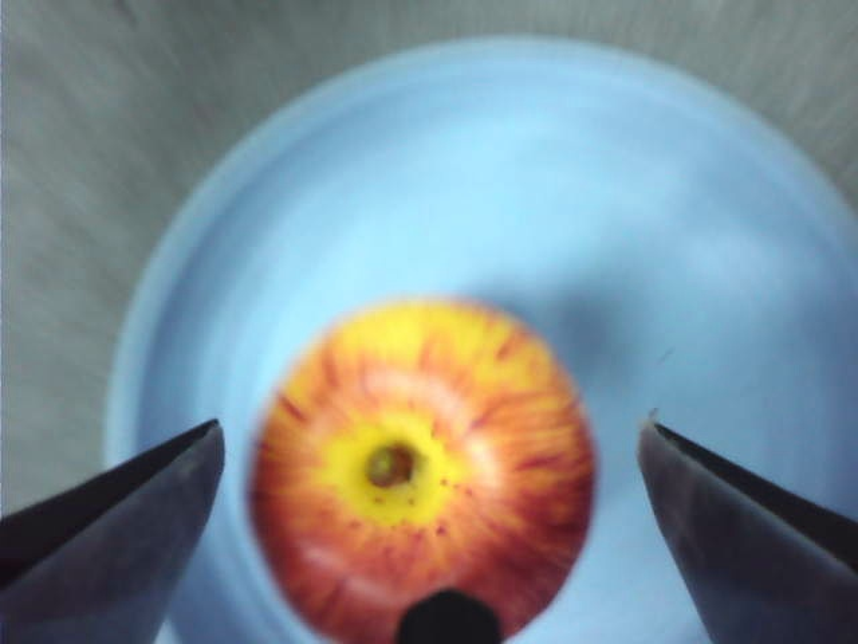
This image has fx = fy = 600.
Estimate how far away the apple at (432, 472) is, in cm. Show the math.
Real size ≈ 6.5 cm
Edge pixels: (252, 472), (594, 472)
Apparent size = 594 - 252 = 342 px
Depth = focal length · real size / apparent size = 600 · 6.5 / 342 = 11.4 cm
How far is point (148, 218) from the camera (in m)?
0.186
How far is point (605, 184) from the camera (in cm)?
17.9
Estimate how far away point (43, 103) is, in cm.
18.9
